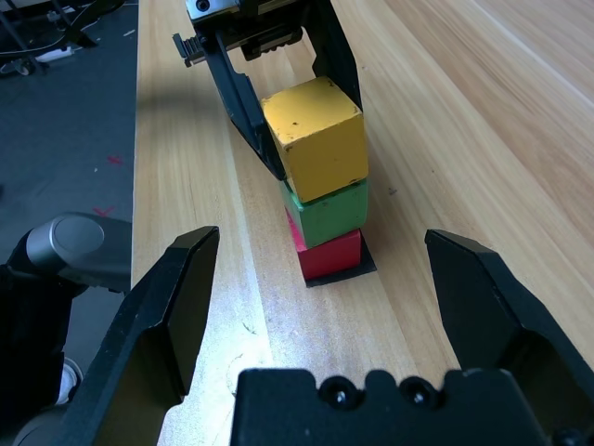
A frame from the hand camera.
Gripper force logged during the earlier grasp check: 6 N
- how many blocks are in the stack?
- three
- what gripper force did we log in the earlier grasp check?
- 6 N
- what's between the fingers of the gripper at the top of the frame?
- the yellow block
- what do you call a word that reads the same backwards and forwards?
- a palindrome
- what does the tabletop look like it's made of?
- wood
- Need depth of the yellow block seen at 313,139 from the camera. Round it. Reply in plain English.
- The yellow block seen at 313,139 appears at a camera distance of 17 centimeters.
